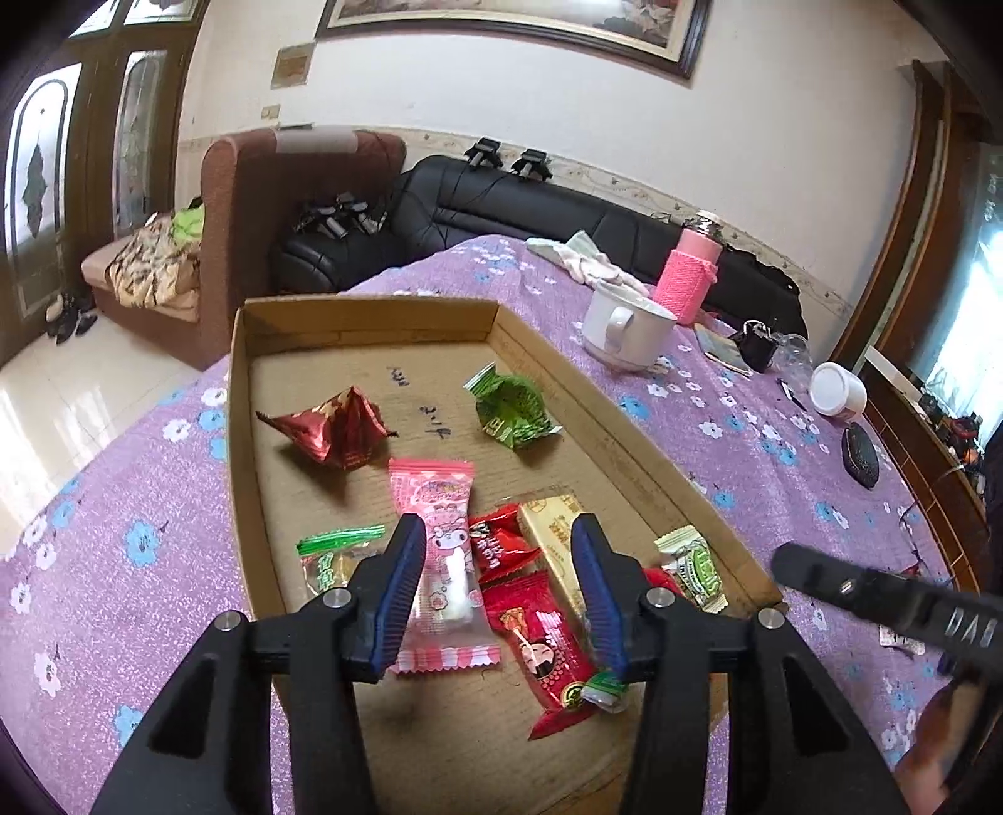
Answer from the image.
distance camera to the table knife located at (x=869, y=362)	Not in view.
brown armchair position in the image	(x=251, y=206)
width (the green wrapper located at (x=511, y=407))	4.0 centimeters.
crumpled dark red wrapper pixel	(x=330, y=425)
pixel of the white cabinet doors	Not visible.
